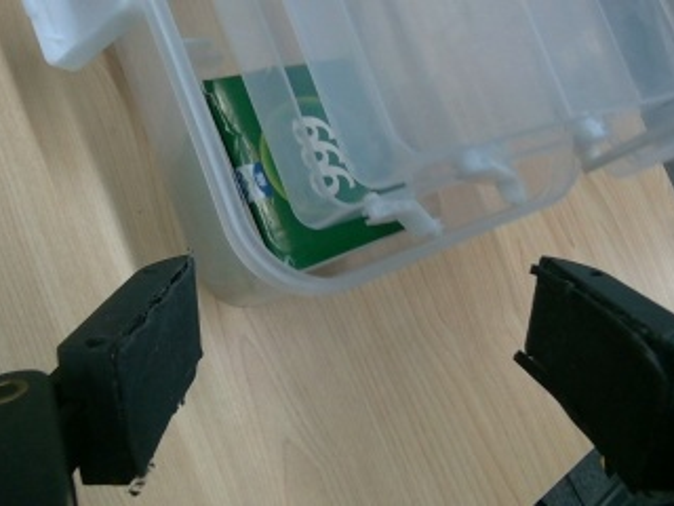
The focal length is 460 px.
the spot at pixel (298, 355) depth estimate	256 millimetres
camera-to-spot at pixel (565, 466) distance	324 millimetres
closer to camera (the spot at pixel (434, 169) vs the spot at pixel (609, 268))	The spot at pixel (434, 169)
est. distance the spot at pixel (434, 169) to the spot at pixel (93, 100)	181 millimetres
